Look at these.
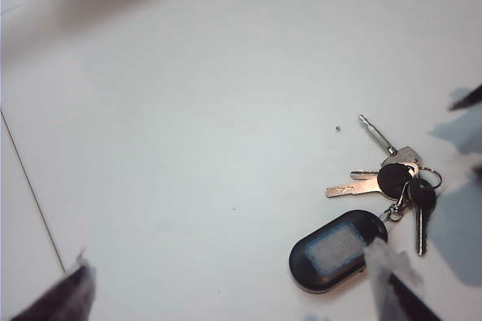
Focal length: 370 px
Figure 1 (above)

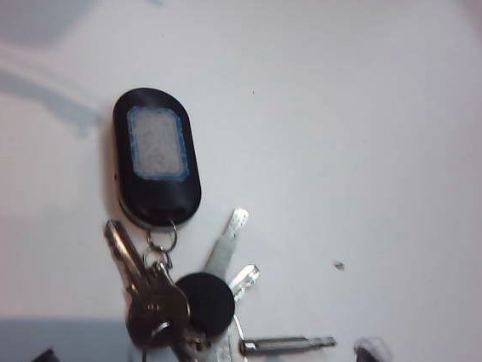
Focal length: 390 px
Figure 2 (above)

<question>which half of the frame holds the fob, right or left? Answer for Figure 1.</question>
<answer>right</answer>
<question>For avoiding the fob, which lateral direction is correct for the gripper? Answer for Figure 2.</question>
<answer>right</answer>
